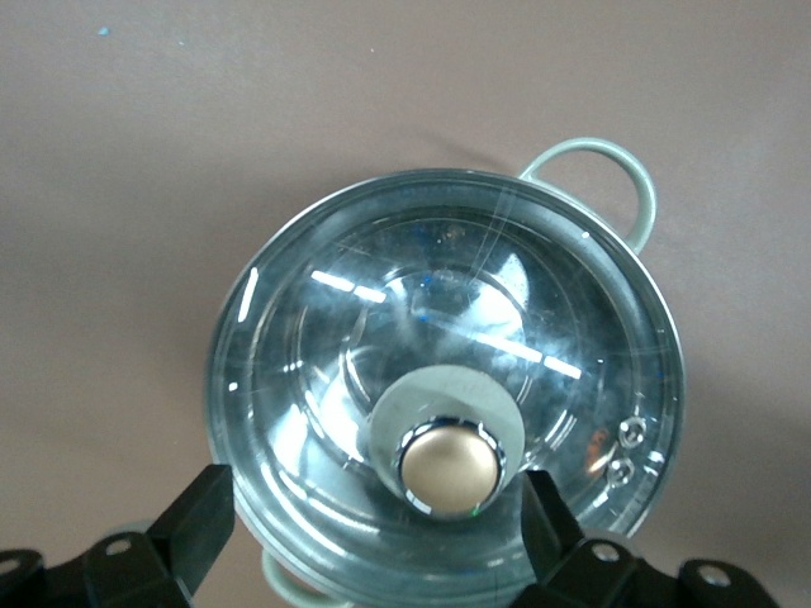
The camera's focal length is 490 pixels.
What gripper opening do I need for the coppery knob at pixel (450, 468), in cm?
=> About 3.7 cm
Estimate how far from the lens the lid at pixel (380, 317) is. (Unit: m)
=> About 0.332 m
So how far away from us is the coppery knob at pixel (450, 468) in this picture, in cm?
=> About 18.7 cm
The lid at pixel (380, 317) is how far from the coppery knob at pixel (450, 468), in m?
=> About 0.159 m
